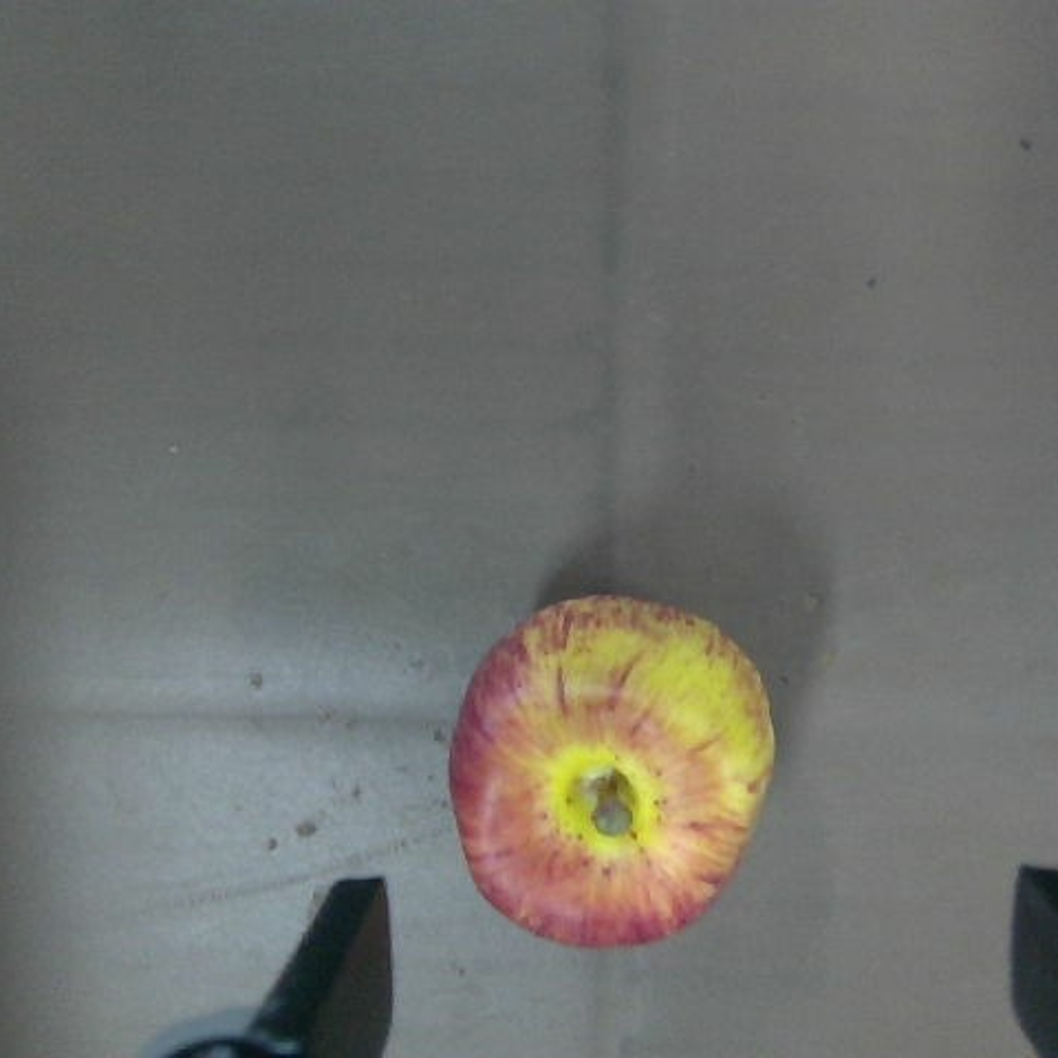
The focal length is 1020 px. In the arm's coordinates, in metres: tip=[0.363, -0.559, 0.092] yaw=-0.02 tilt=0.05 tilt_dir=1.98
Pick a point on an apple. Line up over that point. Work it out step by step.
Apple: at (611, 737)
Going straight down, the gripper lands at: (688, 835)
Error right in the picture ~ -0.013 m
Error up in the picture ~ 0.019 m
Picture right, in the arm's axes = (cos(yaw), sin(yaw)) = (cos(-0.02), sin(-0.02)) = (1.000, -0.020)
Picture up, in the arm's axes = (-sin(yaw), cos(yaw)) = (0.020, 1.000)
Move = error right * picture right + error up * picture up = -0.013 * (1.000, -0.020) + 0.019 * (0.020, 1.000) = (-0.013, 0.019) m
Goal = tip + move = (0.363, -0.559) + (-0.013, 0.019) = (0.350, -0.540) m
Distance to move = sqrt((-0.013)**2 + 0.019**2) = 0.023 m
Lined up before the move (within 0.02 m)? 0.023 >= 0.02, so no
